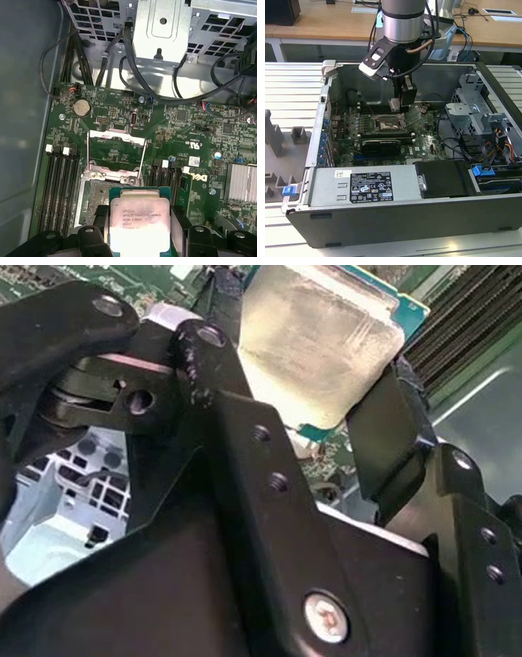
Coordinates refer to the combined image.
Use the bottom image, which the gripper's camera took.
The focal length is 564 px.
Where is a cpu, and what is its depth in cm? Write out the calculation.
Pixel: (317, 340)
Endpoints: (242, 299), (378, 378)
Apparent size = √((378 − 242)² + (378 − 299)²) = 157 px
Real size ≈ 4.2 cm
Distance = focal length × real size ÷ apparent size = 564 × 4.2 ÷ 157 = 15.1 cm
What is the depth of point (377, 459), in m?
0.136
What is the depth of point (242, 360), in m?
0.147
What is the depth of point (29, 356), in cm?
8.2
